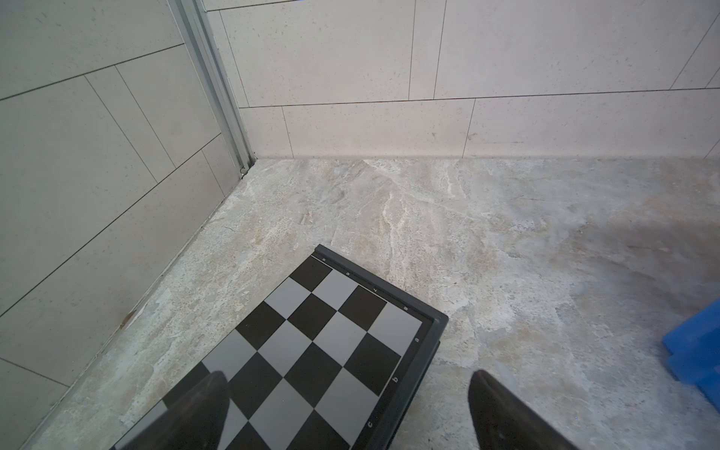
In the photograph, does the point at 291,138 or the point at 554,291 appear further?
the point at 291,138

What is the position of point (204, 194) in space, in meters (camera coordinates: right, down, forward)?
(-0.236, -0.056, 0.401)

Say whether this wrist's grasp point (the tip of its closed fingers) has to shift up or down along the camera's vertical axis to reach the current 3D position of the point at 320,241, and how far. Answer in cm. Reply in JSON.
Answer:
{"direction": "up", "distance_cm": 4.0}

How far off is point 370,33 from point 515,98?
217mm

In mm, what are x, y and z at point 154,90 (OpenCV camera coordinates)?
(-253, -169, 321)

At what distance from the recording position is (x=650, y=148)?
1.174 ft

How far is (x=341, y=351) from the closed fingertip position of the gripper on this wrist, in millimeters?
75

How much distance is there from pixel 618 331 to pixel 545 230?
10.6cm

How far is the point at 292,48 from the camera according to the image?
370 millimetres

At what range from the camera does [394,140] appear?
0.421 metres

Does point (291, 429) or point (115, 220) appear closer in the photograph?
point (291, 429)

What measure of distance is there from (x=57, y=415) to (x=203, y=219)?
0.259 m

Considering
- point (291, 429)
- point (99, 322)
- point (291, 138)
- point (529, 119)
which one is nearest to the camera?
point (291, 429)

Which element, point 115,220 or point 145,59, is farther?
point 145,59

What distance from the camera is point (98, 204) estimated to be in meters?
0.267

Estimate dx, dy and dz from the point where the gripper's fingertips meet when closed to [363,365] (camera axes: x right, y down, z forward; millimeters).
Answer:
(6, 28, 63)

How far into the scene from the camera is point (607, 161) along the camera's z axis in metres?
0.340

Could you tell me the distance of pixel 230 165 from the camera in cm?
44.7

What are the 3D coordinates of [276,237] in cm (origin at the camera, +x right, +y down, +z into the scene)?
(-9.1, 0.6, 30.4)

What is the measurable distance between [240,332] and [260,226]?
0.528ft

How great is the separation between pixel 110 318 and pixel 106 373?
0.099 metres

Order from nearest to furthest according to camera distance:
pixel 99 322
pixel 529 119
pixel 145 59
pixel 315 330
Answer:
pixel 315 330, pixel 99 322, pixel 145 59, pixel 529 119

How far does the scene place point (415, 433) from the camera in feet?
0.525

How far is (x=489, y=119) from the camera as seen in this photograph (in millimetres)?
374

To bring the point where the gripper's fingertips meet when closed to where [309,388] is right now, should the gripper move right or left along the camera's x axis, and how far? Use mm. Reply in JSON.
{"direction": "left", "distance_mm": 26}

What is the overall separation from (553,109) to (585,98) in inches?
1.36

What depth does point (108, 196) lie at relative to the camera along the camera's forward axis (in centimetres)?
27.7
